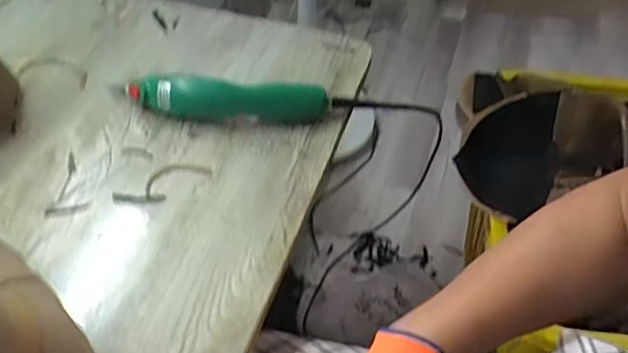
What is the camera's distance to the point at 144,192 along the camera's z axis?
21.84 inches

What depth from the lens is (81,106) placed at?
64.6 centimetres

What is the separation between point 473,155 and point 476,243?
0.734 ft

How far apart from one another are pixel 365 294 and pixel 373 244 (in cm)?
23.1

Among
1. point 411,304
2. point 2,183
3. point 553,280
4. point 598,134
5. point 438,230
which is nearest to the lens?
point 553,280

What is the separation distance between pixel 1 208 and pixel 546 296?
481mm

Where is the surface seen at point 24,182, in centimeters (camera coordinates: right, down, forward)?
(-28.6, 0.6, 56.6)

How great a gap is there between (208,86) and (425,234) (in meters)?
0.846

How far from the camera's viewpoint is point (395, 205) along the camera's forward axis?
1.295 metres

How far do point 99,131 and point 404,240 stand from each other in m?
0.914

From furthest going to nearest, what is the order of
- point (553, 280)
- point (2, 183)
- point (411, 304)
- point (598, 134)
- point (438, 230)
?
point (438, 230), point (411, 304), point (598, 134), point (2, 183), point (553, 280)

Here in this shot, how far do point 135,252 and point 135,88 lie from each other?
0.692 feet

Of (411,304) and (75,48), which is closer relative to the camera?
(75,48)

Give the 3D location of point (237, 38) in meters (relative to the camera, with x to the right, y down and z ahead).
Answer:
(-0.101, -0.182, 0.758)

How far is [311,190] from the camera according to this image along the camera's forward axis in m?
0.554

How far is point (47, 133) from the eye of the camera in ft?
1.999

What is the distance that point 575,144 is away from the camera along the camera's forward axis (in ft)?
2.460

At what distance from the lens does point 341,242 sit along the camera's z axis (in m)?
1.179

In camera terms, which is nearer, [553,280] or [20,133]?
[553,280]

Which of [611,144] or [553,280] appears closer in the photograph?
[553,280]

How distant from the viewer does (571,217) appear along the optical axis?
0.394 meters

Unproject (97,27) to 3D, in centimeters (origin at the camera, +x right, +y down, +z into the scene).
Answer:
(-30.3, -20.8, 80.4)

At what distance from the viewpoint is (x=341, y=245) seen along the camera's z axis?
117.6cm
